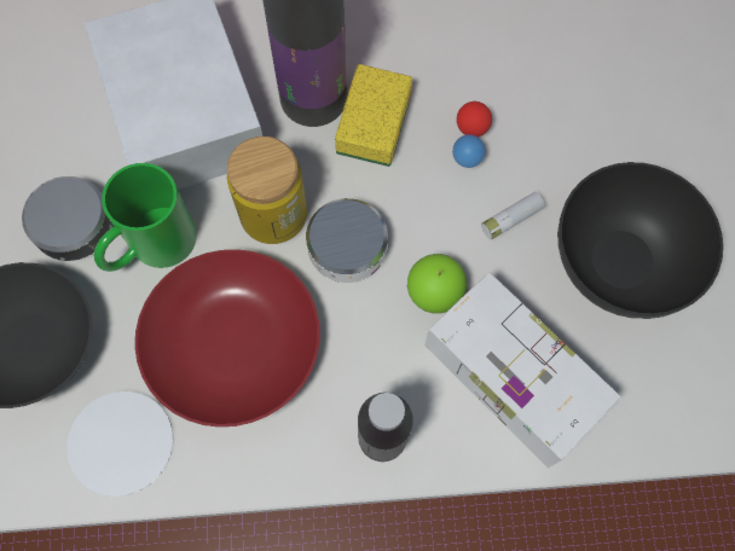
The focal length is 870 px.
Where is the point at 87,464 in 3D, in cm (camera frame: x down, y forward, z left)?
(18.3, 85.0, 27.1)

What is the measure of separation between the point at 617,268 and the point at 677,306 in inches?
3.25

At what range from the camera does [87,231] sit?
896 millimetres

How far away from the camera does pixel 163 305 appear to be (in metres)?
0.886

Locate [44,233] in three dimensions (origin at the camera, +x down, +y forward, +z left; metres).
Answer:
(-0.042, 0.894, 0.328)

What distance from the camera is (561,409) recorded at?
80.8cm

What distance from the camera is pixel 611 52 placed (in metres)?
1.011

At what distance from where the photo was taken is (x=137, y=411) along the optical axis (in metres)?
0.867

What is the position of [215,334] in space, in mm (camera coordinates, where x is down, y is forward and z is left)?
(60, 893, 155)

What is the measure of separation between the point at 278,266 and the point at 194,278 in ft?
0.291

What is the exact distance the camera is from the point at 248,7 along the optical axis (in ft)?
3.369

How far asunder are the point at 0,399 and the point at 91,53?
15.99 inches

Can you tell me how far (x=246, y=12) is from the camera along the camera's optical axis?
1.025 metres

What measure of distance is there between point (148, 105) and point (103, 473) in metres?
0.368

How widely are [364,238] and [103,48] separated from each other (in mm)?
337

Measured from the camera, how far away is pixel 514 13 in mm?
1028

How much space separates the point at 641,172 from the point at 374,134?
28.4 centimetres

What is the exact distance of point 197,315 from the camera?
2.950ft
